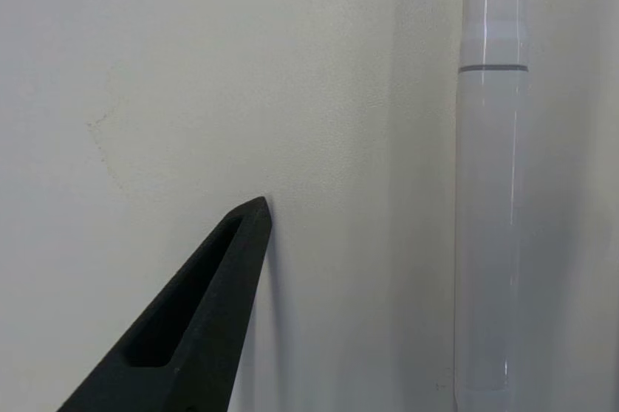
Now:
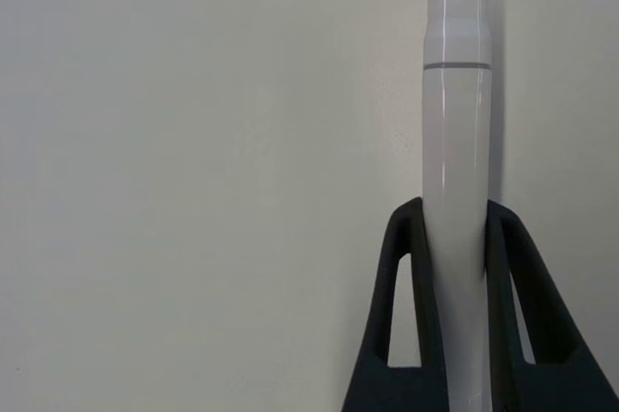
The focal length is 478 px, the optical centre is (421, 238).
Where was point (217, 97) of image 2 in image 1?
out of view
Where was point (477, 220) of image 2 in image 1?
moved
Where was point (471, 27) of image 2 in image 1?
moved
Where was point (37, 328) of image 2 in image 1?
out of view
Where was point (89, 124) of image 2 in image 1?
out of view
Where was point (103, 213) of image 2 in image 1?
out of view
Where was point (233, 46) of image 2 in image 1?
out of view
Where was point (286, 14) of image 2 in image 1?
out of view
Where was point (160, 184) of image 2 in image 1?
out of view
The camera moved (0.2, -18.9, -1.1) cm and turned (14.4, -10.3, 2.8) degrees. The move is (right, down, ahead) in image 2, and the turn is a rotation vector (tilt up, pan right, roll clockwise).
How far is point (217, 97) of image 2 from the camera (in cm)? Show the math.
In image 1: out of view, so can't triangulate
Depth by eye ≈ 16.4 cm
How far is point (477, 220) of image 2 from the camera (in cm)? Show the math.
In image 1: it moved, so can't triangulate
Depth by eye ≈ 12.1 cm
